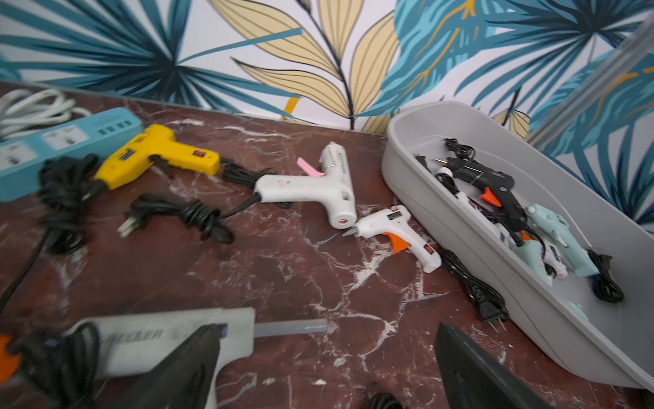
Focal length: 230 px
Q1. The grey glue gun at (148, 336), left or right of the fingertips, and how much, in inches?
A1. left by 5.7

Q2. How far ahead of the fingertips is the grey glue gun at (148, 336), measured along the gripper's pointing direction, in inches?
A2. 2.3

Q3. To aim straight at the grey glue gun at (148, 336), how far up or down in the gripper's frame should the gripper travel, in inches?
A3. down by 3.5

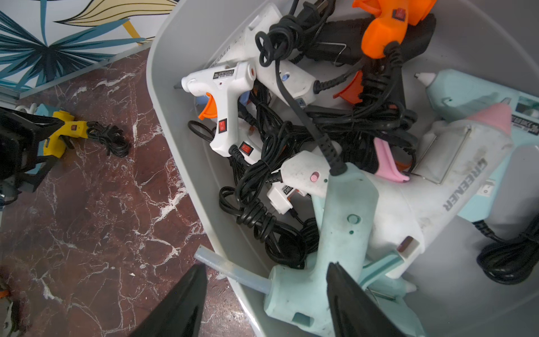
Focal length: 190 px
Q4. The mint glue gun at (335, 234), left or right of the fingertips, and how much, in inches?
A4. right by 2.1

Q5. How far ahead of the fingertips is the mint glue gun at (335, 234), measured along the gripper's pointing direction, in inches?
A5. 1.8

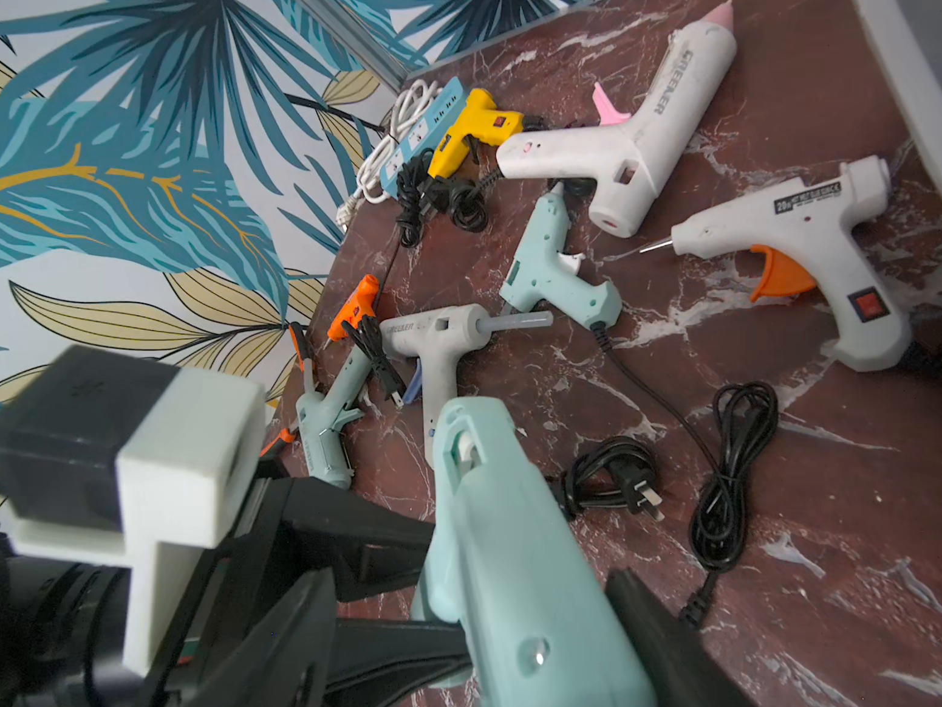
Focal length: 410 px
Q6. The orange trigger at (783, 275), left or right of the fingertips, and how much, in inches?
A6. right by 7.2

Q7. How far ahead of the fingertips is the orange trigger at (783, 275), measured along the gripper's pointing direction, in inches?
A7. 6.7

